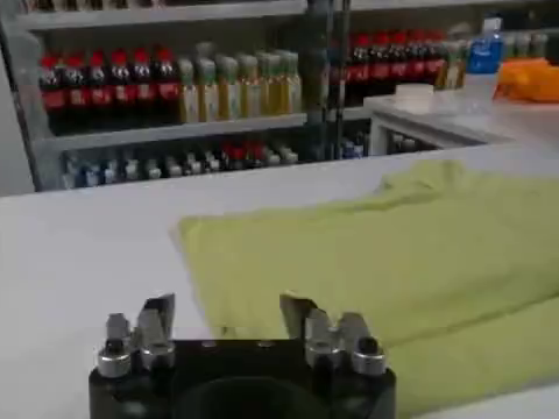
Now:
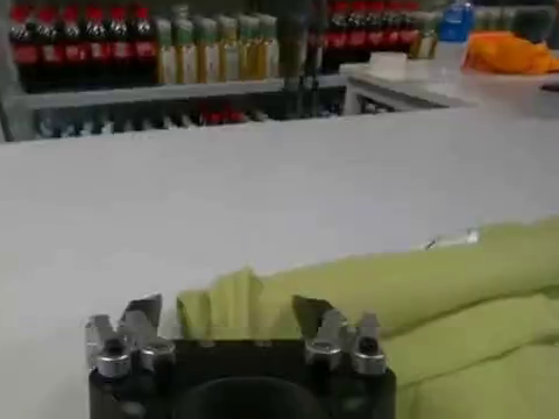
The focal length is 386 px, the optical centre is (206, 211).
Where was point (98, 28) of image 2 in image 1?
[122, 71]
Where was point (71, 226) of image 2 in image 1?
[90, 290]
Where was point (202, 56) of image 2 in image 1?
[224, 94]
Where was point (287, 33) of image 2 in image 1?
[308, 68]
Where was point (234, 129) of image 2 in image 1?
[257, 175]
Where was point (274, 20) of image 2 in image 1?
[294, 56]
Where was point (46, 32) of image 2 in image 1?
[73, 76]
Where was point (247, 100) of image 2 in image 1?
[270, 135]
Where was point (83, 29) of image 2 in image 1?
[108, 73]
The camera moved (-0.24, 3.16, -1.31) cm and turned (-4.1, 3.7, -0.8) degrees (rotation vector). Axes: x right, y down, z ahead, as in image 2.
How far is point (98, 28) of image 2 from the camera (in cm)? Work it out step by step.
In image 1: (122, 71)
Lens distortion: small
Corrected for the turn = (122, 71) rotated by (4.1, -3.7, 0.8) degrees = (95, 35)
Parallax in y = 35 - 28 = 7 px, too small to triangulate
Depth by eye ~ 118.4 cm
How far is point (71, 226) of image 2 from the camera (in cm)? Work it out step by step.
In image 1: (90, 290)
Lens distortion: small
Corrected for the turn = (90, 290) rotated by (4.1, -3.7, 0.8) degrees = (63, 261)
Parallax in y = 261 - 226 = 35 px
Pixels from centre = 261 - 211 = 50 px
Depth = (focal length * move down - pixels from centre * move ahead) / parallax = (386 * 3.16 - 50 * (-1.31)) / 35 = (1219.76 - (-65.5)) / 35 = 1285.26 / 35 = 36.7 cm
